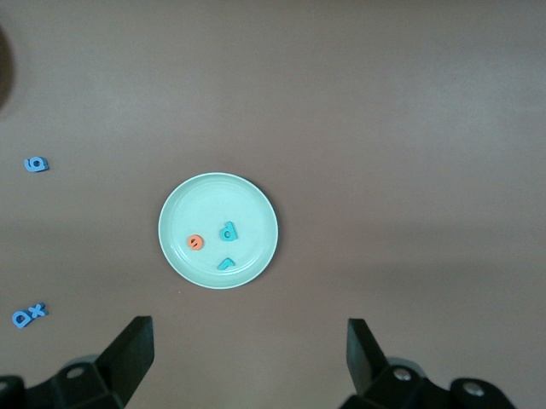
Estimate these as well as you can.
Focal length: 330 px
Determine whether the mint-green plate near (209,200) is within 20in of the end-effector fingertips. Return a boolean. True
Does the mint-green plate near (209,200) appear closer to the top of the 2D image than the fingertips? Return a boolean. True
